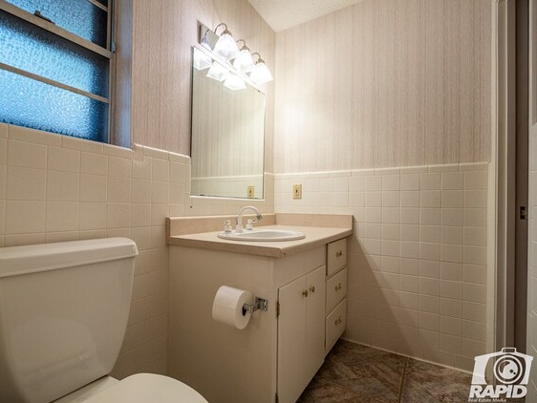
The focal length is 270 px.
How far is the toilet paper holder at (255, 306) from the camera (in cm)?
106.5
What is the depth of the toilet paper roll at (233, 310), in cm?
104.0
